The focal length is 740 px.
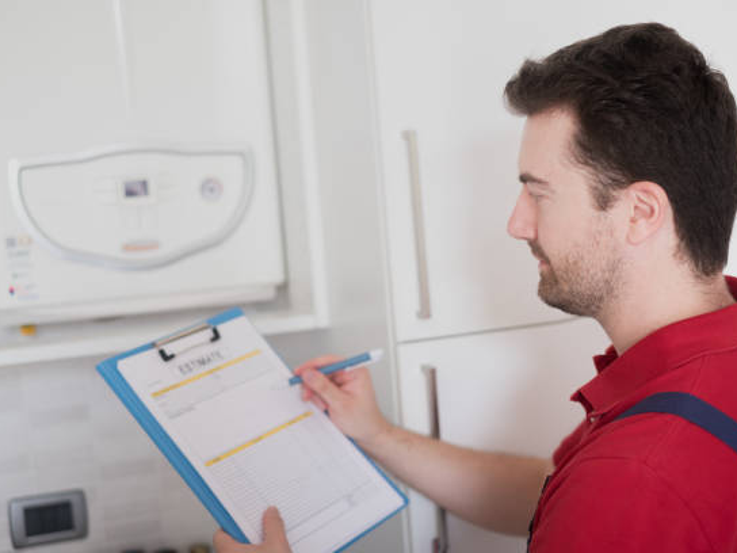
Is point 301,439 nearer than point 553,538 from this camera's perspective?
No

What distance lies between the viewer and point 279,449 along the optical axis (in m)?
1.11

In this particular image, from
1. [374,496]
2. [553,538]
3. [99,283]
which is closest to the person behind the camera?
[553,538]

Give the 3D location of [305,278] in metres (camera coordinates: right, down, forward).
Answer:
(-0.13, 0.00, 1.48)

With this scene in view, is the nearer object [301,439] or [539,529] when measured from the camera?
[539,529]

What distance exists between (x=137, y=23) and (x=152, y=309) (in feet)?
1.69

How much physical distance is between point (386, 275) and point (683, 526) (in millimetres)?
613

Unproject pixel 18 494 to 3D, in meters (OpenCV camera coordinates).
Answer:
(-0.68, 0.42, 1.44)

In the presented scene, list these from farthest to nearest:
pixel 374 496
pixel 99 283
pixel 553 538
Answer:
pixel 99 283, pixel 374 496, pixel 553 538

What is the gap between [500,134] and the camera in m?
1.27

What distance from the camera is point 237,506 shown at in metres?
1.03

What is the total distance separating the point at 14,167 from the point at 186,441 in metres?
0.58

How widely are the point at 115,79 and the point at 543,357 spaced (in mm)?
906

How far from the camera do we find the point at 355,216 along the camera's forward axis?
129cm

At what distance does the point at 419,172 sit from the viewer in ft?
3.97

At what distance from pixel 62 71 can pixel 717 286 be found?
3.57ft

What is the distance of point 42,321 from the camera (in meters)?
1.33

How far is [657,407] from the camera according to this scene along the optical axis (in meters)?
0.79

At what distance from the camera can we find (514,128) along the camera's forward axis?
128 cm

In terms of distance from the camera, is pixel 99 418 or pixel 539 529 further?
pixel 99 418

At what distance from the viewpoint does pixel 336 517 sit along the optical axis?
1.10m

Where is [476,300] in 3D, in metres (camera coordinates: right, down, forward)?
(0.18, 0.04, 1.27)

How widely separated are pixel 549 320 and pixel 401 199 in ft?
1.19
